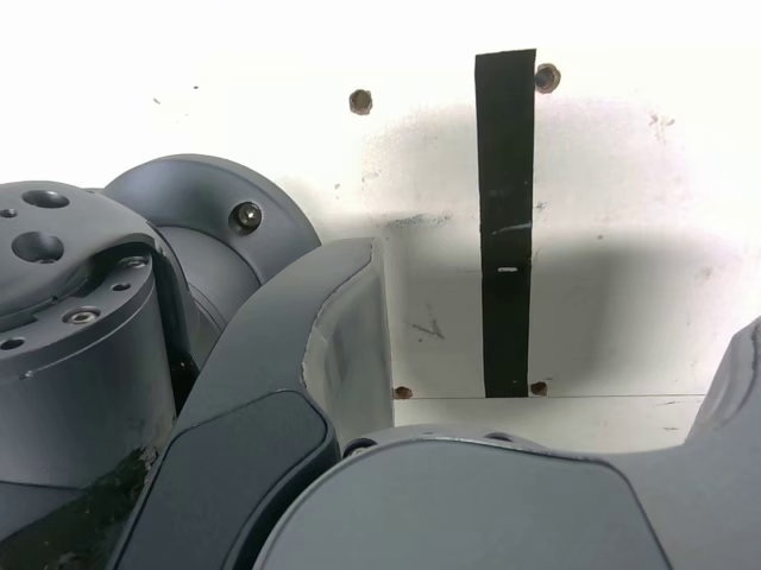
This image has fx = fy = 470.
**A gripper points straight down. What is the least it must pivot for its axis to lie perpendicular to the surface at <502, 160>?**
0°

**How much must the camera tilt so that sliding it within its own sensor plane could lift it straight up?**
61°

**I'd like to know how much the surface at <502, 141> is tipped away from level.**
0°

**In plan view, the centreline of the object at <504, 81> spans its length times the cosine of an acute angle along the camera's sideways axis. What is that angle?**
83°

